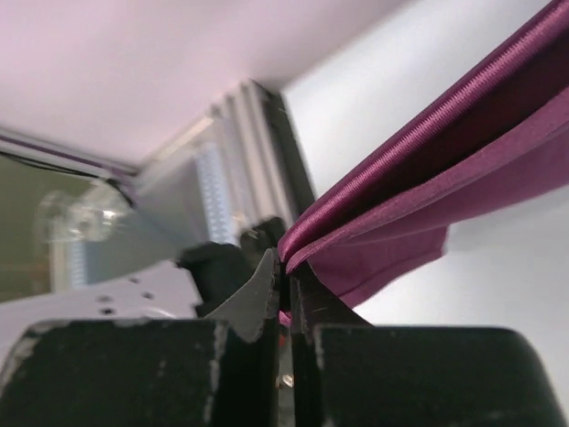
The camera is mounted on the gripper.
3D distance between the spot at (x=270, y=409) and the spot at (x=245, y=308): 24 mm
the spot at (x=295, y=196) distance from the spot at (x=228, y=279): 158 mm
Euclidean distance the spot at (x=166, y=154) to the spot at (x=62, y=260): 358 mm
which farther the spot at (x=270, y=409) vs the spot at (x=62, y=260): the spot at (x=62, y=260)
